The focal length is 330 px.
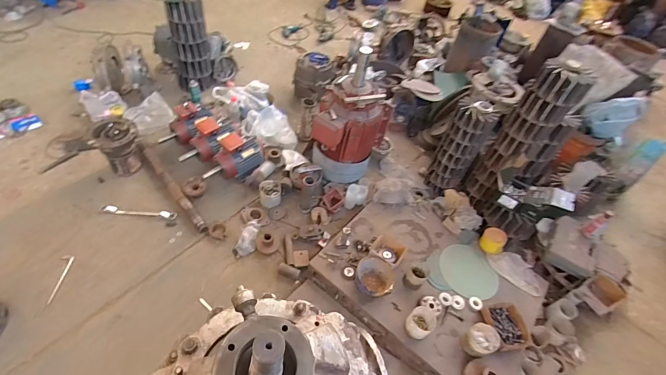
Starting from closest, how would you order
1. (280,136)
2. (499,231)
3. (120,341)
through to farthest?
1. (120,341)
2. (499,231)
3. (280,136)

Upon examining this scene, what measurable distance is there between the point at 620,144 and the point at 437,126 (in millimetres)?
1195

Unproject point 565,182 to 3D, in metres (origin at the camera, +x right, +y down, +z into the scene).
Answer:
(1.273, -0.029, 1.834)

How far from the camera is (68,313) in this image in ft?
4.47

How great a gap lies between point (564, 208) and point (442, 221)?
551 mm

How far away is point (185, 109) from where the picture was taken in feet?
6.40

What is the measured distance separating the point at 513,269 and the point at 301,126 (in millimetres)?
1493

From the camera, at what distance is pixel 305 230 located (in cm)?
173.1

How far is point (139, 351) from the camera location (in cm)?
128.5

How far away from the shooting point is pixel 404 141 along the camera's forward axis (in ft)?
7.65

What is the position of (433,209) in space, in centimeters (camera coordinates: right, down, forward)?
(56.5, 12.6, 187.1)

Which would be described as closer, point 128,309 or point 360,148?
point 128,309

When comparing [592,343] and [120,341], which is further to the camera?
[592,343]

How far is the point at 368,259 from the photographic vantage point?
1.56 m

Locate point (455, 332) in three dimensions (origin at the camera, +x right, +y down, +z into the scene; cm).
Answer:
(53.0, 62.8, 144.4)

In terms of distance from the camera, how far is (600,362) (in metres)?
1.53

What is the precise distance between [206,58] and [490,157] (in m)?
1.99

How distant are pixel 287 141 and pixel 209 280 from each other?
3.257 ft

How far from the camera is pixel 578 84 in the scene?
4.490ft

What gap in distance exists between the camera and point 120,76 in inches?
86.83

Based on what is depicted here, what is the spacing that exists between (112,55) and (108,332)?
1.78 meters

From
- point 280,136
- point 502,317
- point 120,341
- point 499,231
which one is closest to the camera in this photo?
point 120,341

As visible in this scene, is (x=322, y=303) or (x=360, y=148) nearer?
(x=322, y=303)
